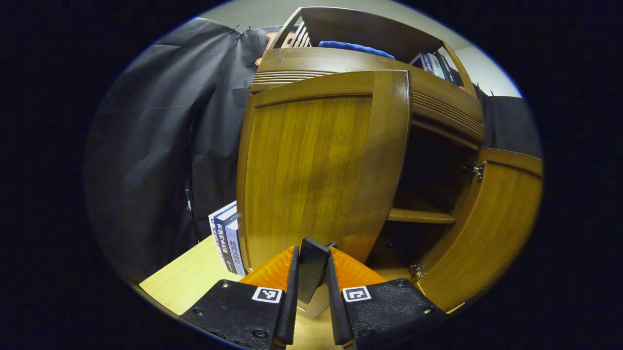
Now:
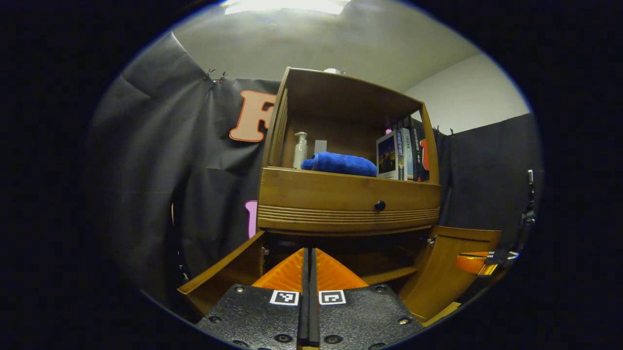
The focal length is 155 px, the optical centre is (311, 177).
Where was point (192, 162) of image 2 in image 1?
[217, 86]
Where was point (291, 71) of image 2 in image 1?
[303, 9]
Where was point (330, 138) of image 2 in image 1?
hidden
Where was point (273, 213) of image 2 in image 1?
[267, 78]
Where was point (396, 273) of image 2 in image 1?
[430, 215]
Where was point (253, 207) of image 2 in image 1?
hidden
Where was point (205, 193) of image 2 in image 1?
[226, 112]
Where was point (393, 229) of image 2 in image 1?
[427, 120]
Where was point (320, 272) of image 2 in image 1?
on the gripper
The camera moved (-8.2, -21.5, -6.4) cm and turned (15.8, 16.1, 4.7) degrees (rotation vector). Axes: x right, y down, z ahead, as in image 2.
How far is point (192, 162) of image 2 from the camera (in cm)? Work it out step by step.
Match in image 1: (217, 86)
Lens distortion: too large to triangulate
Estimated depth ≈ 50.3 cm
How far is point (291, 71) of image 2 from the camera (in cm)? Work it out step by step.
Match in image 1: (303, 9)
Lens distortion: too large to triangulate
Estimated depth ≈ 39.5 cm
